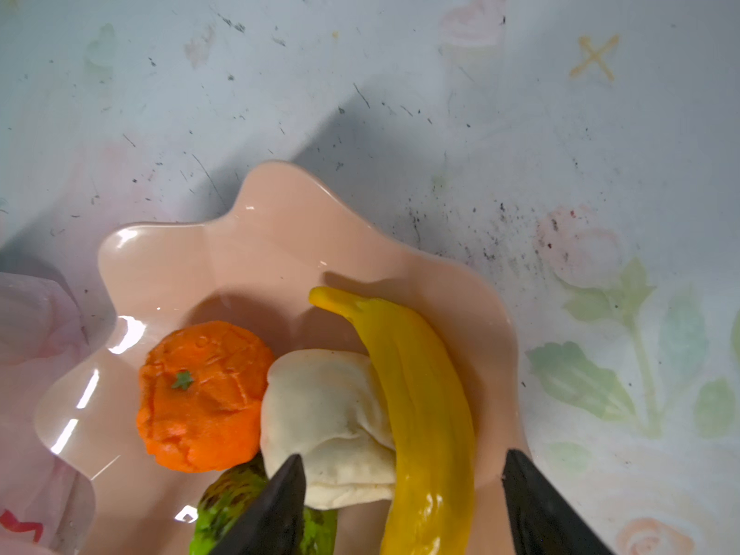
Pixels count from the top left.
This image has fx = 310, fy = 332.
### Along the viewing direction, how far away is pixel x=637, y=135, in cm? A rough figure will do. Leave out the unit.
14

### Along the viewing direction, how far away is pixel x=430, y=450, in cm? A rough figure will do. Leave out the unit.
11

### Along the viewing direction, how far away is pixel x=47, y=17, in cm? A rough figure will do. Leave out the unit.
31

